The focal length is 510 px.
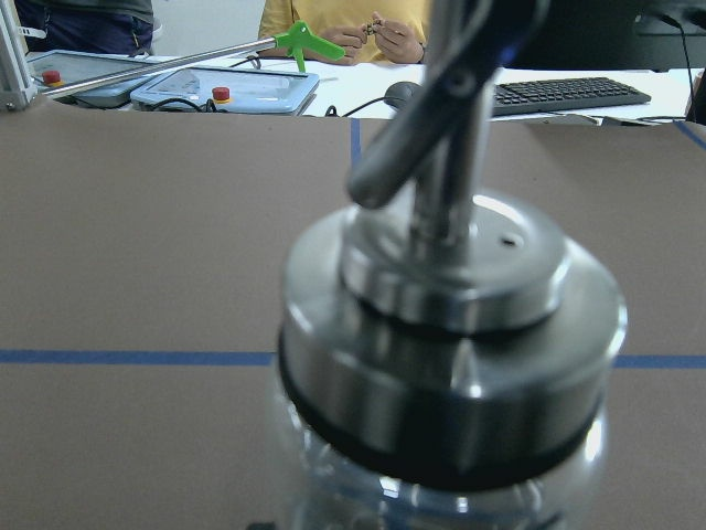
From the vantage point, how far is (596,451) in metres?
0.247

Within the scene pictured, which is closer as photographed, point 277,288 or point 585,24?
point 277,288

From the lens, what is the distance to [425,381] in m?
0.117

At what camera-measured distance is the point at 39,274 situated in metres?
0.343

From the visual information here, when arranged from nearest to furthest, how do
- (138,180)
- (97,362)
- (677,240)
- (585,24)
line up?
1. (97,362)
2. (677,240)
3. (138,180)
4. (585,24)

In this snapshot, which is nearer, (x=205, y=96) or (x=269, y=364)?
(x=269, y=364)

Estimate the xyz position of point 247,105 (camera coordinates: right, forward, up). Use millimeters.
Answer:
(-176, 850, 263)

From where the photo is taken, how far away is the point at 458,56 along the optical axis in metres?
0.095

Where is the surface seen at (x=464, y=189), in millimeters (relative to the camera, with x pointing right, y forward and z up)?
(26, 119, 17)

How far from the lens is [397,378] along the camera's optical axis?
118mm

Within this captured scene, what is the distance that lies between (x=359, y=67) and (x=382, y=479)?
115.6 centimetres

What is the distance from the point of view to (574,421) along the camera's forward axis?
5.66 inches

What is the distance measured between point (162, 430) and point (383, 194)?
0.192 m

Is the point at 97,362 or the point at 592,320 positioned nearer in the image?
the point at 592,320

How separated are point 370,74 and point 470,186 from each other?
109.4 cm

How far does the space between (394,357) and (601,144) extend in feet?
1.839

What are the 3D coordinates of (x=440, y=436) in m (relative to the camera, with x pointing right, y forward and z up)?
(0.021, 0.123, -0.042)

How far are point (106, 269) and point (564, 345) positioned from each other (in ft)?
1.024

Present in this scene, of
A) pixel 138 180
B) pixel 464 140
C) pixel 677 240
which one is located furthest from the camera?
pixel 138 180

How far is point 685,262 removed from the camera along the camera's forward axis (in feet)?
1.273

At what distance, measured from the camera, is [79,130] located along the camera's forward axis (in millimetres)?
548

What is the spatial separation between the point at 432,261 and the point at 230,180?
37.7 centimetres

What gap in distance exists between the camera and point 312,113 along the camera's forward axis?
35.82 inches
